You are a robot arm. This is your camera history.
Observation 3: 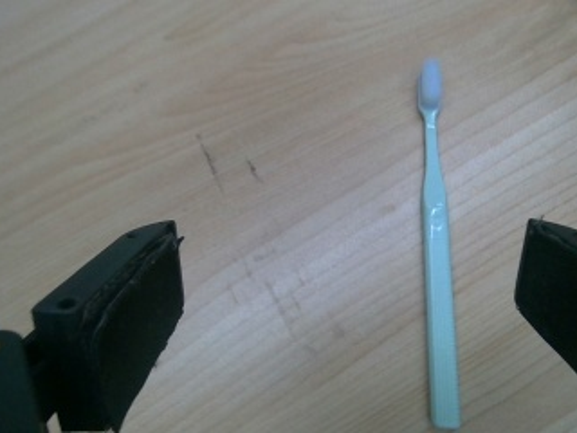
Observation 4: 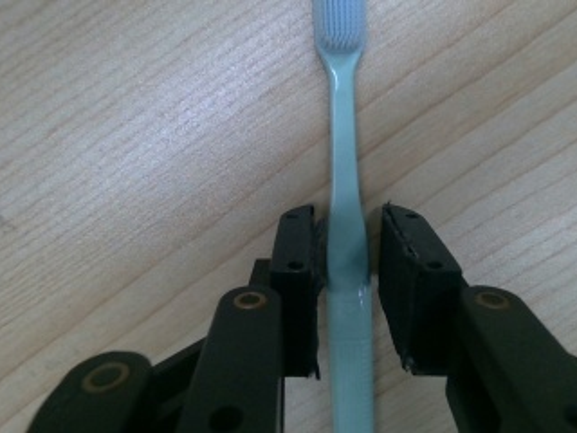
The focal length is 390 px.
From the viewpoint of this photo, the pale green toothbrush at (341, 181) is 4 in away.
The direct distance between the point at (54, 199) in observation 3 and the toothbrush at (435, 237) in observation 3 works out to 9 in.
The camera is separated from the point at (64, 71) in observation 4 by 4 in.
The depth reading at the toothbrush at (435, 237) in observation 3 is 8 in.
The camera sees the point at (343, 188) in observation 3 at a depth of 8 in.
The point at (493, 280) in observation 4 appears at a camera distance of 4 in.
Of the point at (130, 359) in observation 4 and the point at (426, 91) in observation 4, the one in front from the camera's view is the point at (130, 359) in observation 4.
